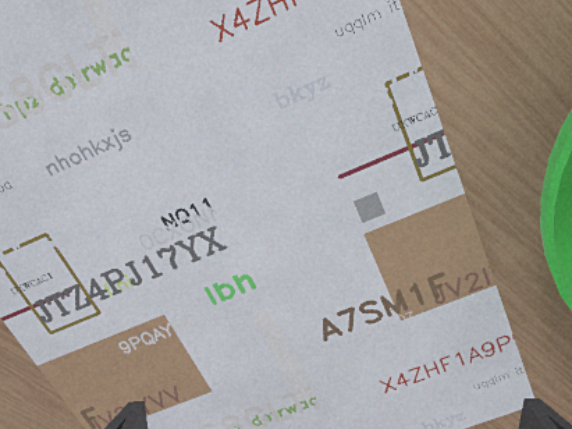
Operator: What depth does the camera see pixel (468, 137) at? Tell me briefly.
Robot: Somewhere near 259 mm.
Operator: Estimate how far from the lens pixel (479, 223) is. Tell me briefly.
Robot: 273 mm.
Operator: Who's closer to the camera, pixel (230, 194) or pixel (510, 408)? Answer in a sentence.
Robot: The nearer one is pixel (230, 194).
Operator: Roughly how far is pixel (318, 403) from pixel (468, 137) in the actual scene? Tell me briefly.
Robot: Close to 145 mm.
Operator: Tell me the distance from the viewpoint to pixel (491, 389). Answer in a sentence.
Robot: It's roughly 307 mm from the lens.
Operator: Range to pixel (318, 403)? Tell me briefly.
Robot: Roughly 309 mm.
Operator: In this picture, how far from the camera is pixel (155, 276)? Tell me briefly.
Robot: 281 mm.
